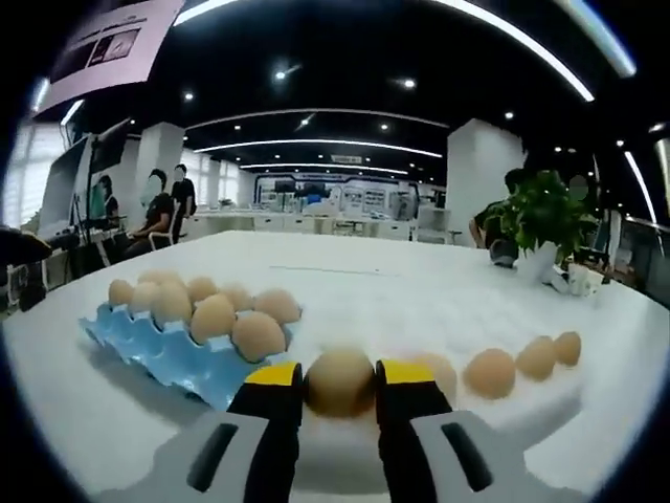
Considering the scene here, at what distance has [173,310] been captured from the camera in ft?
0.493

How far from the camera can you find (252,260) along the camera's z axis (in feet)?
1.701

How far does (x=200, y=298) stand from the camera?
0.620ft

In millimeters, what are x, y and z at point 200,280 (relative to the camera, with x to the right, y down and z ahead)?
(-148, 22, 203)

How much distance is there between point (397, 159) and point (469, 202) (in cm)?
276.6

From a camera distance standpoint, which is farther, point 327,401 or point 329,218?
point 329,218

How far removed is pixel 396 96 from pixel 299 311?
3.960 meters

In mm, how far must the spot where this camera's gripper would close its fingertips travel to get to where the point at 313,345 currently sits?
47

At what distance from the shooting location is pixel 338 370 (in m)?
0.101

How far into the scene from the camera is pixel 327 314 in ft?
0.727

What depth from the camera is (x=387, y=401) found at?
0.069 m

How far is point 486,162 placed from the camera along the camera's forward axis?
2.576 meters

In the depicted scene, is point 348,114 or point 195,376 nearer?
point 195,376

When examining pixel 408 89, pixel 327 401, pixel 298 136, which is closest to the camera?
pixel 327 401

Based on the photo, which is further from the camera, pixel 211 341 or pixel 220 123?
pixel 220 123

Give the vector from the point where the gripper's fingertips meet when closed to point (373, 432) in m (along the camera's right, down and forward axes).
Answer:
(0.006, 0.031, -0.043)

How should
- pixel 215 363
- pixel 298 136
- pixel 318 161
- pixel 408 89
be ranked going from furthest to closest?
pixel 318 161
pixel 298 136
pixel 408 89
pixel 215 363

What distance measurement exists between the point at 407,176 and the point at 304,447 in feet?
18.925

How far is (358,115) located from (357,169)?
1.535 m

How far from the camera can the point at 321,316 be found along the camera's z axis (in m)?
0.213

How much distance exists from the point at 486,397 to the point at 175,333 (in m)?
0.224

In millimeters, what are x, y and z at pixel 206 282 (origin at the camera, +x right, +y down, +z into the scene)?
(-140, 24, 204)

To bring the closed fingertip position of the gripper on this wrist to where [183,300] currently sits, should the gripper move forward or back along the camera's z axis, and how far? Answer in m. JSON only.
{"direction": "forward", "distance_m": 0.035}

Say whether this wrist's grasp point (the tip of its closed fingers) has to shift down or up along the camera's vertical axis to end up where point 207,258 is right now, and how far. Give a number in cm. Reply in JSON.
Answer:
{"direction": "up", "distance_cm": 5.9}

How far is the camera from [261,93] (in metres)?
2.826

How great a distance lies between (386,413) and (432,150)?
5722 millimetres

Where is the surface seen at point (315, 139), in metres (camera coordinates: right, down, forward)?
(-0.536, -2.784, 4.586)
